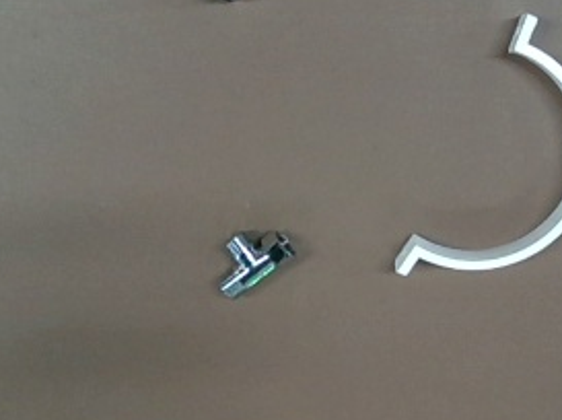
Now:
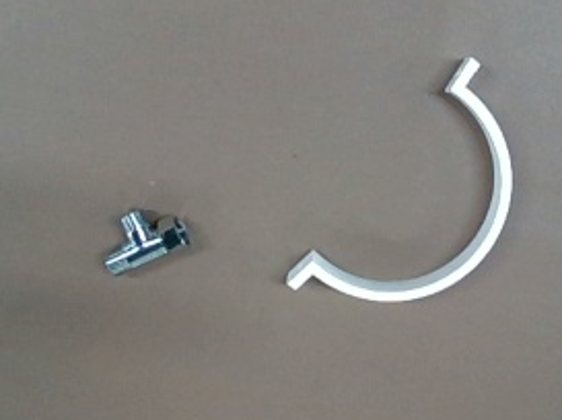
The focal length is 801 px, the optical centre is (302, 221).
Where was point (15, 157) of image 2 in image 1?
[116, 209]
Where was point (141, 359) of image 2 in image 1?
[273, 371]
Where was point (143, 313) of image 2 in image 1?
[265, 328]
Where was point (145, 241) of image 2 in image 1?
[253, 261]
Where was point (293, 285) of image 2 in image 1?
[402, 271]
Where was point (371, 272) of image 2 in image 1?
[475, 243]
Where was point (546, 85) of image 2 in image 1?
out of view
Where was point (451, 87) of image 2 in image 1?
[514, 47]
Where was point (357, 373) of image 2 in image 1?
[482, 342]
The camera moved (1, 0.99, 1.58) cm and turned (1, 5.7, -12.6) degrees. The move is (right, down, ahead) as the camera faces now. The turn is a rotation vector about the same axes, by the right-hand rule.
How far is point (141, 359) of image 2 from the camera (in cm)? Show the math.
In image 1: (273, 371)
Lens distortion: small
Corrected for the turn = (273, 371) rotated by (-1, -5.7, 12.6) degrees = (159, 368)
Shift in x = 159 - 141 = 18 px
Pixels from centre = 159 - 302 = -143 px
Depth = (focal length * move right - pixels from centre * move ahead) / shift = (801 * 1 - (-143) * 1.58) / 18 = (801 - (-225.94)) / 18 = 1026.94 / 18 = 57.1 cm
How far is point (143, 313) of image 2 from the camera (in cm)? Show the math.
In image 1: (265, 328)
Lens distortion: small
Corrected for the turn = (265, 328) rotated by (-1, -5.7, 12.6) degrees = (161, 324)
Shift in x = 161 - 143 = 18 px
Pixels from centre = 161 - 302 = -141 px
Depth = (focal length * move right - pixels from centre * move ahead) / shift = (801 * 1 - (-141) * 1.58) / 18 = (801 - (-222.78)) / 18 = 1023.78 / 18 = 56.9 cm
